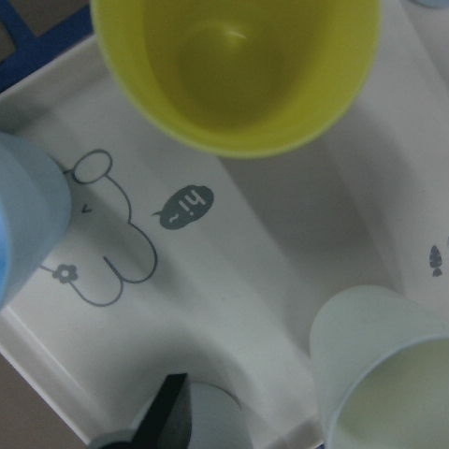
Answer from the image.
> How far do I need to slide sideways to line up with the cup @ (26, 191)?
Roughly 9.2 cm left.
